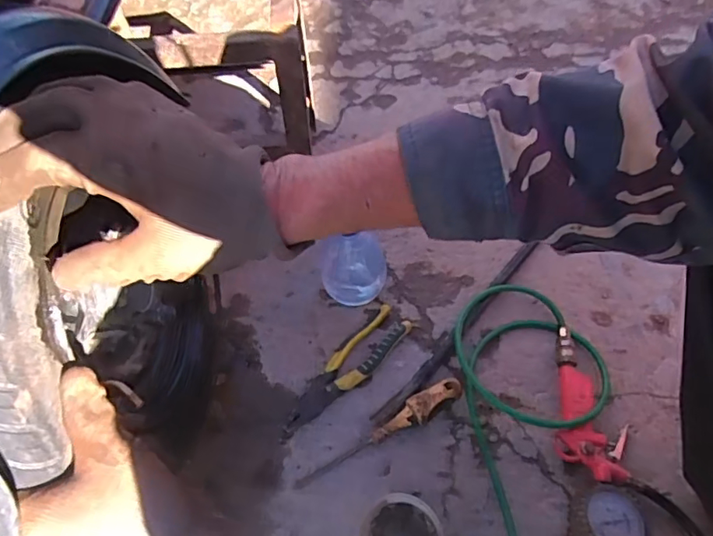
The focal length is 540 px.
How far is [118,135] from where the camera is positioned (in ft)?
0.903

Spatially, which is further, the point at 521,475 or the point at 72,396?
the point at 521,475

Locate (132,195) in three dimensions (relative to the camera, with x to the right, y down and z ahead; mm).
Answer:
(-116, -37, 279)

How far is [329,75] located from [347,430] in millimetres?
655

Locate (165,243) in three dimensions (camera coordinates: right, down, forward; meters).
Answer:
(-0.104, -0.013, 0.292)

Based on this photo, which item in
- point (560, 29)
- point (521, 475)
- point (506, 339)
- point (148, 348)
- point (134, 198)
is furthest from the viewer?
point (560, 29)

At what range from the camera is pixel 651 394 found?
0.631 meters

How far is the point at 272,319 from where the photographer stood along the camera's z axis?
0.716m

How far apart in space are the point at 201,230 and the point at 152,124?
0.061m

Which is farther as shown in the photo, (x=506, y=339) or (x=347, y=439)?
(x=506, y=339)

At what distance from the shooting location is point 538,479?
1.910ft

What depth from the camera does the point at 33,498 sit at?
29.6 centimetres

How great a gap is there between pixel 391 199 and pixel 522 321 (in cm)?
42.9

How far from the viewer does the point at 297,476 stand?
1.967ft

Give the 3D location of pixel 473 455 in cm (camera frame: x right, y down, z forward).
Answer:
(13.1, 20.9, 60.1)

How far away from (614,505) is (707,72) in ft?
1.431

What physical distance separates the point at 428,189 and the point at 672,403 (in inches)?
19.23

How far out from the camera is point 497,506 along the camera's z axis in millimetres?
570

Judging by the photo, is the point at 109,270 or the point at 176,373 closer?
the point at 109,270

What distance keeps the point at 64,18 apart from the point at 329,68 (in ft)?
2.301

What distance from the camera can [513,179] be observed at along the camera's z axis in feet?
1.032

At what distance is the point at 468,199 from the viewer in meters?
0.318

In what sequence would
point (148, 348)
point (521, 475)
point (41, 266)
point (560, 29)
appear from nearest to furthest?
1. point (41, 266)
2. point (148, 348)
3. point (521, 475)
4. point (560, 29)
